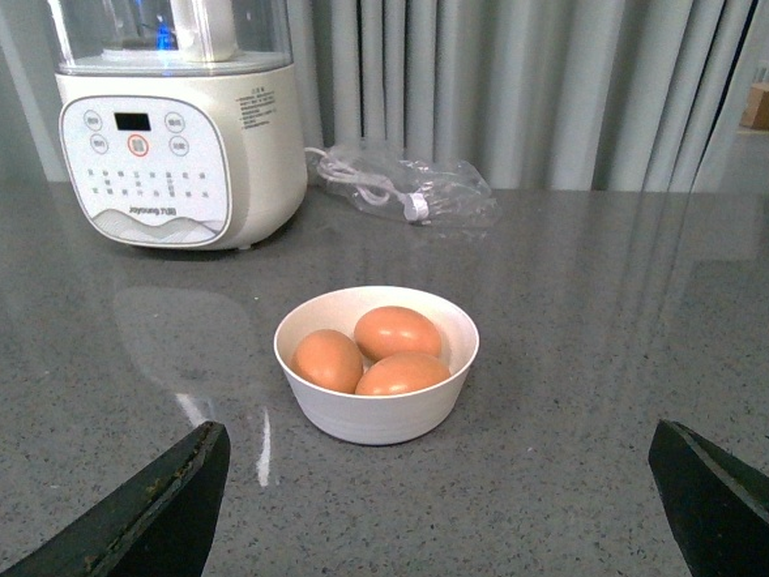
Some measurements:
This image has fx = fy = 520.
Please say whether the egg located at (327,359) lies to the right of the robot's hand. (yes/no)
no
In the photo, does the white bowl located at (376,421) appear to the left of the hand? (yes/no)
yes
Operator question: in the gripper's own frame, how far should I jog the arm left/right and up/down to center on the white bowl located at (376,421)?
0.014 m left; 0.111 m down
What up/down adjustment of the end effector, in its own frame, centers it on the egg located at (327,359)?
0.096 m down
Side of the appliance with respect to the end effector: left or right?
left
